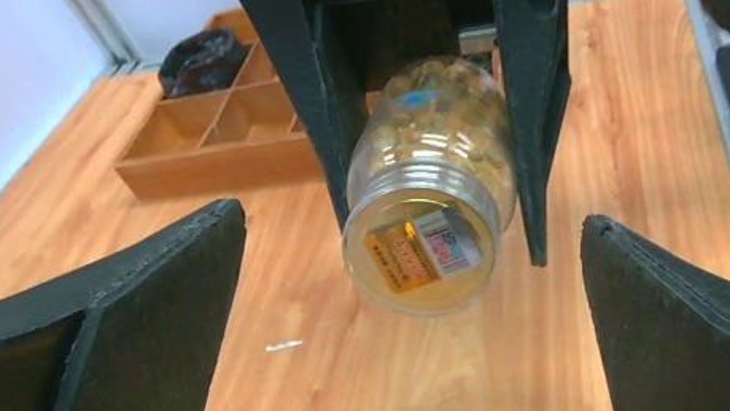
Forward gap along the approach axis between gripper tips and the brown wooden compartment tray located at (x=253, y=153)? 240 mm
Is the brown wooden compartment tray to the gripper's left or to its right? Left
